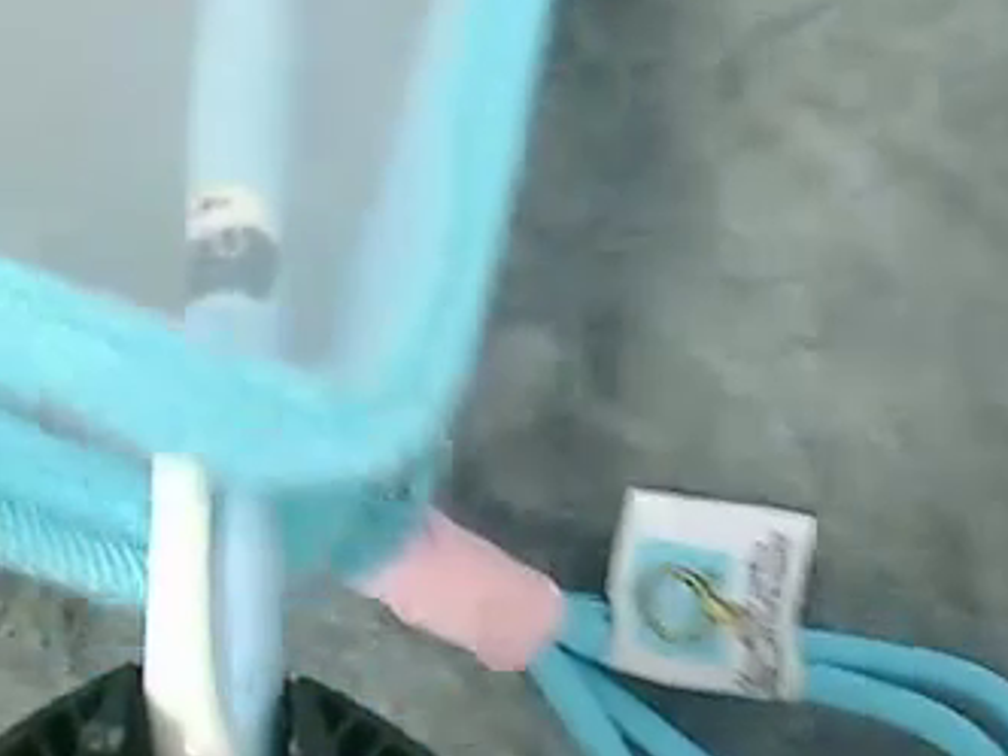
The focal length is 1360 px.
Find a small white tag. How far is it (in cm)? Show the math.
Position in the image: (711, 575)
Opposite edges: (608, 583), (798, 605)
Size in pixels = sqrt((798 - 608)^2 + (605 - 583)^2) = 191 px
Real size: about 3.0 cm
Distance = focal length * real size / size in pixels = 1360 * 3.0 / 191 = 21.4 cm
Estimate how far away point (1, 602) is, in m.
0.212
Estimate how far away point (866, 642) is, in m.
0.212
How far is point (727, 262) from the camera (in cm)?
21.8
